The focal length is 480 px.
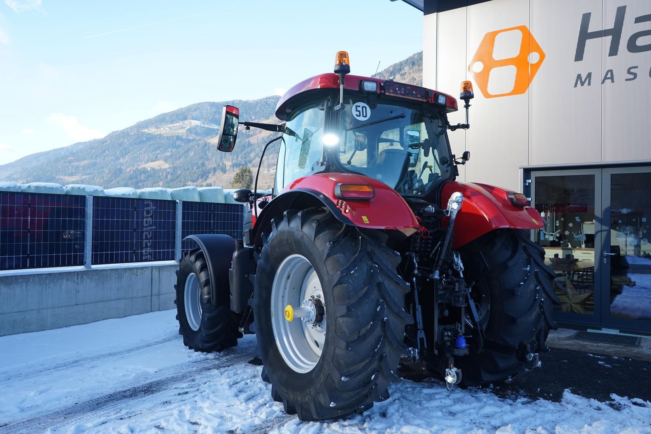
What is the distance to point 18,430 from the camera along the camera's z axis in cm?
315

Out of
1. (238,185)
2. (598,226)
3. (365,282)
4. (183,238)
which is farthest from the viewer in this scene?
(238,185)

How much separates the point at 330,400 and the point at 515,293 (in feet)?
5.40

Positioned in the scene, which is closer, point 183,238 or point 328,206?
point 328,206

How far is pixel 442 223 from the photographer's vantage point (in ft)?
11.9

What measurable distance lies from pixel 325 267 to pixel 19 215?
5626mm

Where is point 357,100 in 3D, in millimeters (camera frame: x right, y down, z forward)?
(246, -887, 3627)

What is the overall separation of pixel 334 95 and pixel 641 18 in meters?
5.08

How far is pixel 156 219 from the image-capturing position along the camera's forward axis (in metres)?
8.32

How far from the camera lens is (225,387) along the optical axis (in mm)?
3807

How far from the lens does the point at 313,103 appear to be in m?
3.82

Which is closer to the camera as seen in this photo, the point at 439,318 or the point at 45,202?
the point at 439,318

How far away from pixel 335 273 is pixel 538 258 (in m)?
1.90

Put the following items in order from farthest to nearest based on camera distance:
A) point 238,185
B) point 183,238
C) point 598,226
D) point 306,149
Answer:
point 238,185
point 183,238
point 598,226
point 306,149

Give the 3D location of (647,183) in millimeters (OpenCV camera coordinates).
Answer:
(4243, -440, 6297)

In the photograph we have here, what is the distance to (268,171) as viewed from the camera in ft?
14.7

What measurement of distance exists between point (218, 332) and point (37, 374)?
166cm

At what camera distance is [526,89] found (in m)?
7.03

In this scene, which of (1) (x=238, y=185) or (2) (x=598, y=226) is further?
(1) (x=238, y=185)

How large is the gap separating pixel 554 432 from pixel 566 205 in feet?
15.3

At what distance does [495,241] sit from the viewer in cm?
365

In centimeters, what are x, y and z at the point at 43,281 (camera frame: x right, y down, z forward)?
(-379, 87, 642)

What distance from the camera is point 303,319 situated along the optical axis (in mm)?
3385
